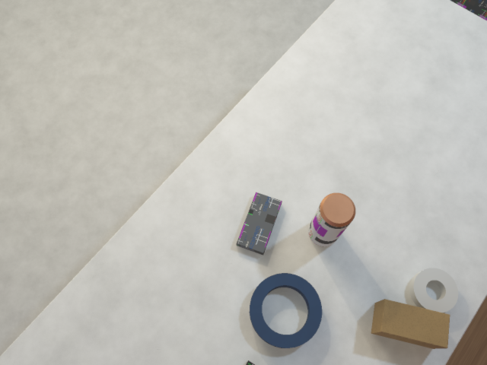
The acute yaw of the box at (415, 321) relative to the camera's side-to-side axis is 14 deg.
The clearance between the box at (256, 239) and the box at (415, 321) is 19.9 cm.
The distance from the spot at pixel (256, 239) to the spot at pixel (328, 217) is 15.5 cm.
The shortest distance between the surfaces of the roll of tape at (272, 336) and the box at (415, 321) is 8.4 cm.
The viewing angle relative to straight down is 21 deg.
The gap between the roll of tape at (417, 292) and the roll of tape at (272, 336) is 15.4 cm.
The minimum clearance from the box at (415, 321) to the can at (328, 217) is 11.6 cm.
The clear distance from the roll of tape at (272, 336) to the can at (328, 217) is 6.6 cm.
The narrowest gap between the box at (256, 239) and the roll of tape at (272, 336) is 4.0 cm.
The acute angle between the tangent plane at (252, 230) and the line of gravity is 90 deg.
